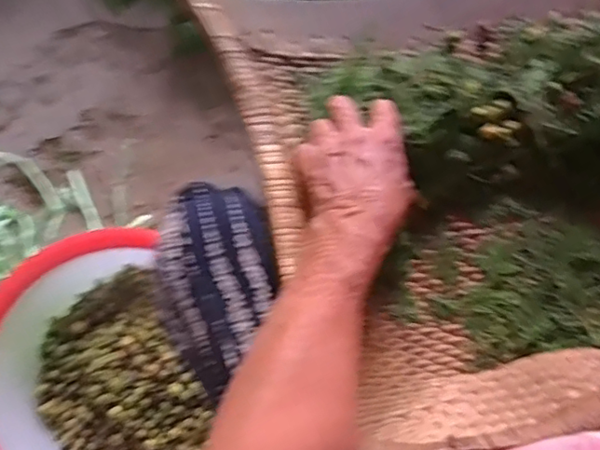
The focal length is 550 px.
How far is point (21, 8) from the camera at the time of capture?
1.026 m

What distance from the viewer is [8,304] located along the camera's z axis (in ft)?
2.652

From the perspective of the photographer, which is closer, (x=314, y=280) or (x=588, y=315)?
(x=314, y=280)

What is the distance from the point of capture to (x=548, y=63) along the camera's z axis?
0.464 meters

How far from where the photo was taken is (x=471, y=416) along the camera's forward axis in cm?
39.7

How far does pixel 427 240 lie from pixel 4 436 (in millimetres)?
601

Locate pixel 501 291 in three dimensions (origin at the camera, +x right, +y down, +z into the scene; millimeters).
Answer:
(179, 59, 459)

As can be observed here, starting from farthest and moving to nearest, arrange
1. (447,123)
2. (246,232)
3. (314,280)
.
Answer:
(447,123) → (246,232) → (314,280)

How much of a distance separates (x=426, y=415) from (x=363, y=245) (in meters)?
0.161

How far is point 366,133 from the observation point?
16.01 inches

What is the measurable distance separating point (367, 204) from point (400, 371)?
16.4cm

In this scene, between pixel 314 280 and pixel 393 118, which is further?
pixel 393 118

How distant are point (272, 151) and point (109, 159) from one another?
58.0 cm

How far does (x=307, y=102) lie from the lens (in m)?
0.508

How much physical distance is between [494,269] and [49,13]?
34.49 inches

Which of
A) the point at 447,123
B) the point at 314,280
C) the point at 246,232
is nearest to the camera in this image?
the point at 314,280

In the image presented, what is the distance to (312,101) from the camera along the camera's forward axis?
1.665 feet

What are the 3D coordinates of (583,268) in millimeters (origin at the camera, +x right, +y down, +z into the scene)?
(254, 39, 452)

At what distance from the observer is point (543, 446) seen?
301 millimetres

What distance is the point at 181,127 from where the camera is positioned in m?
0.942

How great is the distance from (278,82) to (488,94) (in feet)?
0.613

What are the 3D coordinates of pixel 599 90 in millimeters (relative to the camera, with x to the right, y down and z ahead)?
(255, -114, 437)
